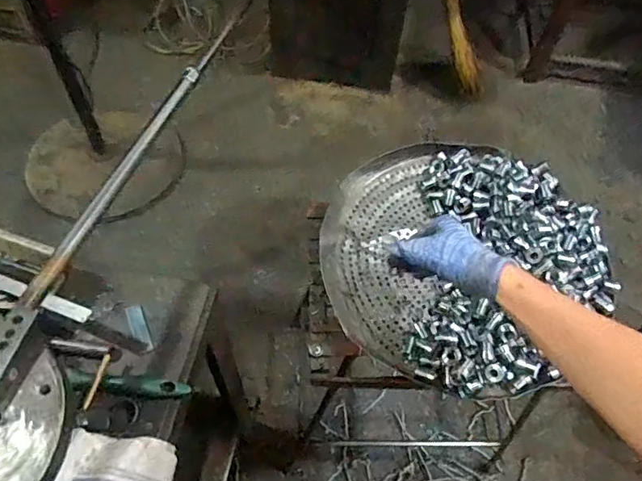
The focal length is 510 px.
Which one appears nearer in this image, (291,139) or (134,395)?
(134,395)

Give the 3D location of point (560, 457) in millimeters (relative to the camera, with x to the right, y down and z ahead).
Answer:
(565, 510, 1179)

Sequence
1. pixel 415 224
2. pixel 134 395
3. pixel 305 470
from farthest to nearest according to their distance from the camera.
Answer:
1. pixel 305 470
2. pixel 415 224
3. pixel 134 395

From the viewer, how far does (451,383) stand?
59.6cm

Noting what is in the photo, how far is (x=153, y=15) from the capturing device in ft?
6.242

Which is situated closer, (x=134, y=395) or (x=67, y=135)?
(x=134, y=395)

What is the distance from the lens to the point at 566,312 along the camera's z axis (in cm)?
42.7

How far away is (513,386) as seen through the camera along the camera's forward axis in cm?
60.0

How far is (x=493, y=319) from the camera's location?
60.0 centimetres

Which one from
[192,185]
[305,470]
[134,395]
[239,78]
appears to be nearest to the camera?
[134,395]

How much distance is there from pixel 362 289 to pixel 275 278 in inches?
30.75

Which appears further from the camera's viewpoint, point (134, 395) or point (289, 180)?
point (289, 180)

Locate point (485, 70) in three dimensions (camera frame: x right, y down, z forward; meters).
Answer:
(0.569, -0.586, 1.730)

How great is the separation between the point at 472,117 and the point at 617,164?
0.523 meters

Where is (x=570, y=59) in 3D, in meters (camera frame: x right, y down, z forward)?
(0.947, -0.688, 1.895)

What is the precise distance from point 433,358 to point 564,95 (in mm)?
1533

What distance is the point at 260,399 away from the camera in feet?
4.109

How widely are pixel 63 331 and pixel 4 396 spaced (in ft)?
0.532

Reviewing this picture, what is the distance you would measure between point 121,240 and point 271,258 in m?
0.430

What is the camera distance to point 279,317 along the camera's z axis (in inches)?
51.64

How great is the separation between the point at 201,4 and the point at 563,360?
185.8cm

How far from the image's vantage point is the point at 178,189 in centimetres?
160.2

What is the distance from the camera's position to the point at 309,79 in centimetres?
183.3
